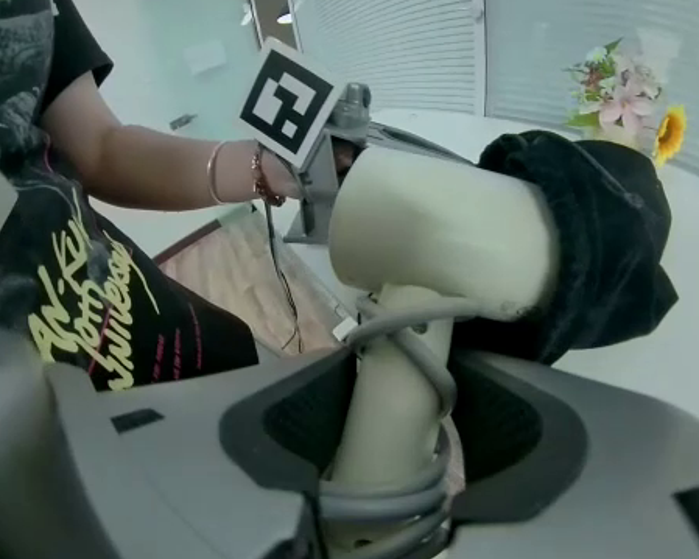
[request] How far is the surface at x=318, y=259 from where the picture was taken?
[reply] roughly 25.7 centimetres
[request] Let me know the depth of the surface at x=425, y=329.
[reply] roughly 8.0 centimetres
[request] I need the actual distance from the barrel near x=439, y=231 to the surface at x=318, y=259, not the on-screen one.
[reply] roughly 19.5 centimetres
